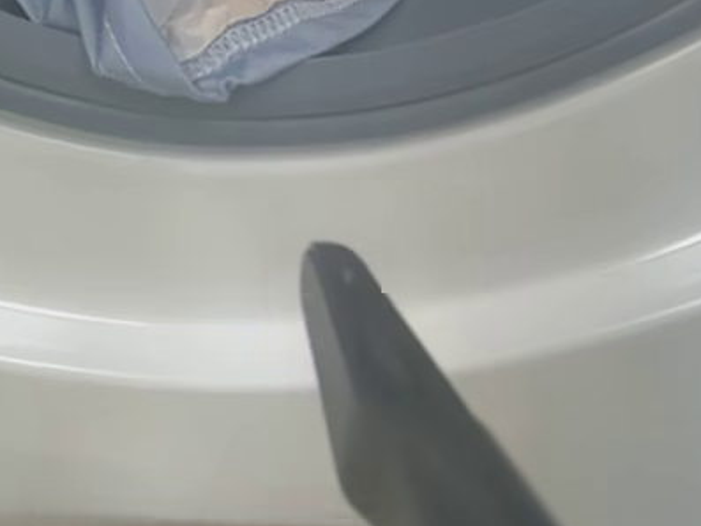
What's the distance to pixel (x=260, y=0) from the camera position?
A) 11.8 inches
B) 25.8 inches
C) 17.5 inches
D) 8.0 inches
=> D)
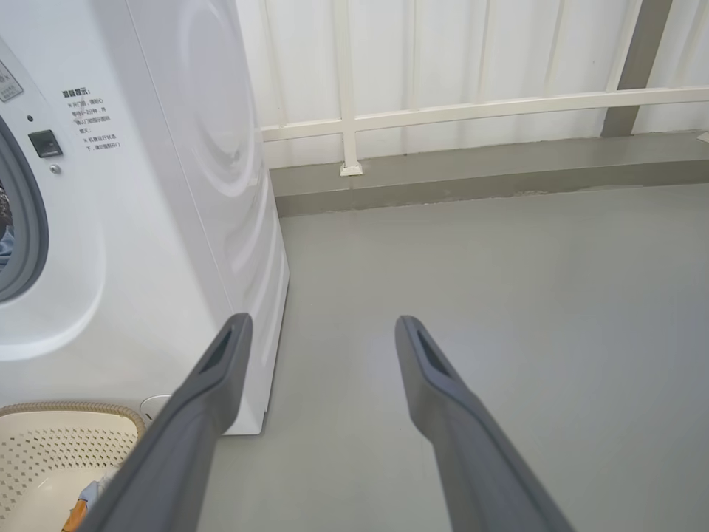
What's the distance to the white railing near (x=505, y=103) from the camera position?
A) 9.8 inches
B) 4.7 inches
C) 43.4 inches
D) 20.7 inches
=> C)
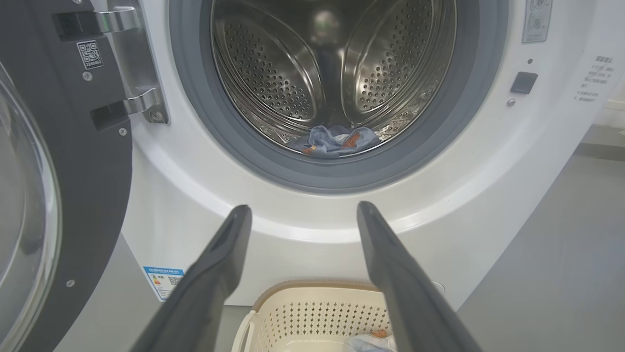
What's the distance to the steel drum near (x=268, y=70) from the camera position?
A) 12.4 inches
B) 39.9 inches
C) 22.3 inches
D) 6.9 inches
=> C)
